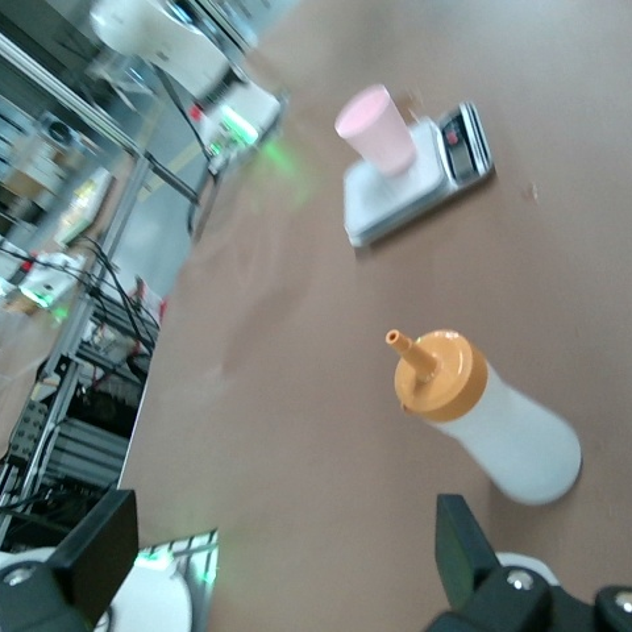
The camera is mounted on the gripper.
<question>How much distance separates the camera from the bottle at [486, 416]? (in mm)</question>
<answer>302 mm from the camera.</answer>
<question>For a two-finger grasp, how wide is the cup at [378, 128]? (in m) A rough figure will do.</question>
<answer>Probably around 0.07 m.</answer>
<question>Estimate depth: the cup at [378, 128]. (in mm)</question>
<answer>The camera is 598 mm from the cup at [378, 128].</answer>
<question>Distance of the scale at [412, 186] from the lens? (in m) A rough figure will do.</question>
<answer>Around 0.62 m.</answer>
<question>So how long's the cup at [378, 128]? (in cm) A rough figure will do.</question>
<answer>I'd say 11 cm.</answer>
